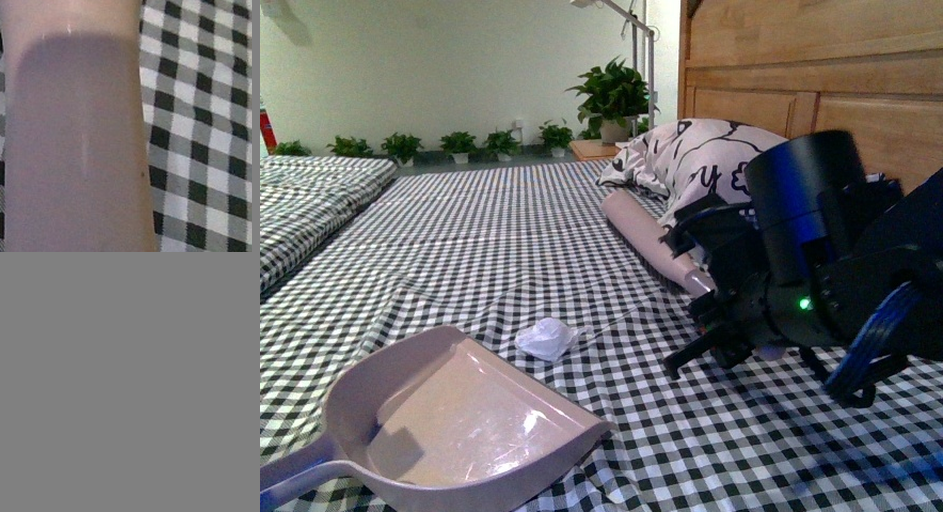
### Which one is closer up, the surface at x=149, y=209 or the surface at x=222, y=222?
the surface at x=149, y=209

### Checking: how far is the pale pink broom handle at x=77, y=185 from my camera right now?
~7.3 cm

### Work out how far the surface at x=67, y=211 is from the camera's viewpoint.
~7.1 cm

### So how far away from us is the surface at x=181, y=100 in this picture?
~24.3 cm

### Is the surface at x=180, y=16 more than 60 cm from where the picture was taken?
no

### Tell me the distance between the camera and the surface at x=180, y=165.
~22.3 cm

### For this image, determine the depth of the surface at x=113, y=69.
~8.2 cm

